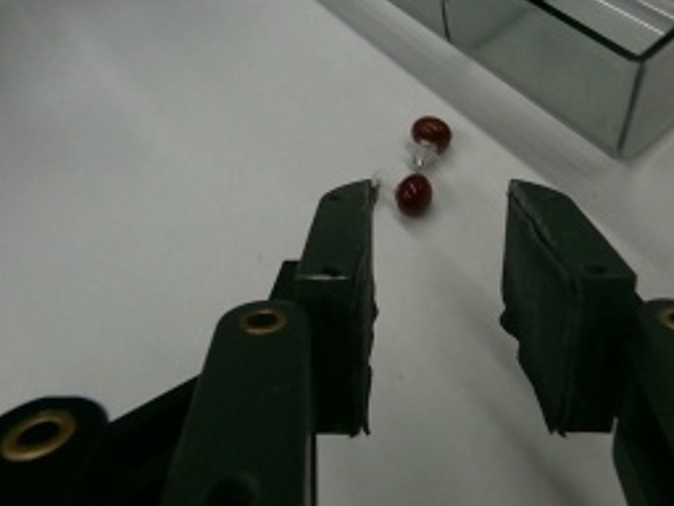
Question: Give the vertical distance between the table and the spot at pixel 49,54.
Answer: 0.0 centimetres

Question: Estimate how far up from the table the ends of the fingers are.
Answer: 3.2 centimetres

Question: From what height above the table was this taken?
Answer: 13.1 centimetres

